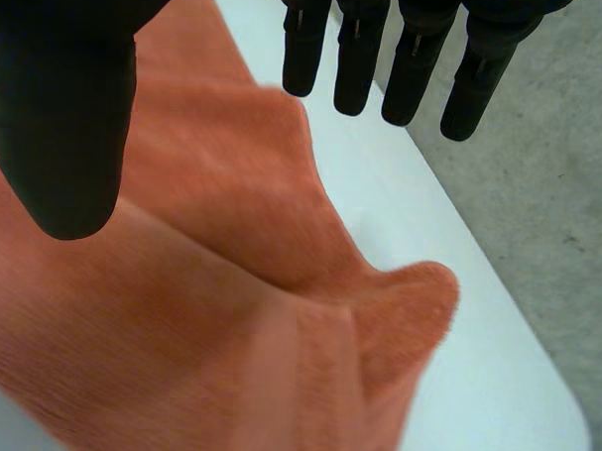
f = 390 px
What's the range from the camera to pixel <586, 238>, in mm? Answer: 504 mm, roughly.
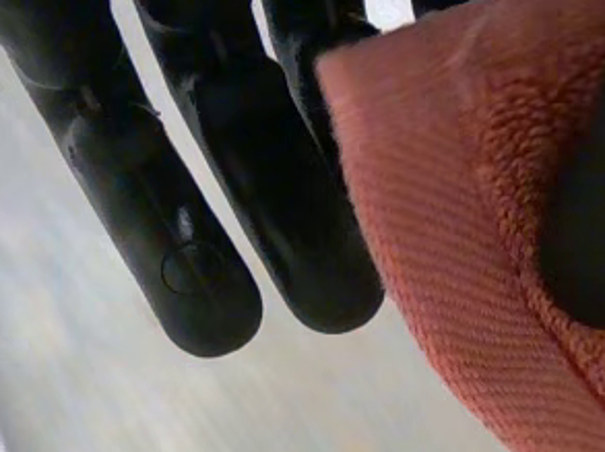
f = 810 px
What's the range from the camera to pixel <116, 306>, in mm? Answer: 672 mm, roughly.
